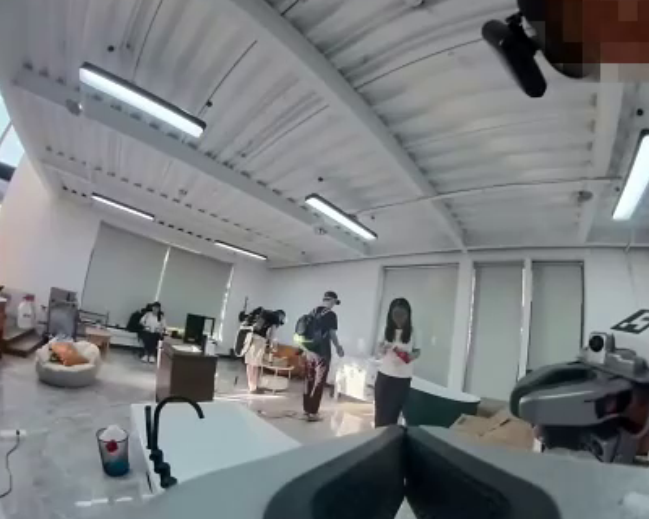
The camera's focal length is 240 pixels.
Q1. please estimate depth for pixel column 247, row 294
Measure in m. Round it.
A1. Roughly 5.89 m.

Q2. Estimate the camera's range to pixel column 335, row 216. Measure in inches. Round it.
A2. Around 125 in.

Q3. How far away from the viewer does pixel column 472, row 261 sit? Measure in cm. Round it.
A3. The depth is 346 cm.

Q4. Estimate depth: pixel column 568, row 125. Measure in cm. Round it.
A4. 122 cm.

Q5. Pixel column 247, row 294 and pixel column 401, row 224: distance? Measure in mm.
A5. I get 3932 mm.

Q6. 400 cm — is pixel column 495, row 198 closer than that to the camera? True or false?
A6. true

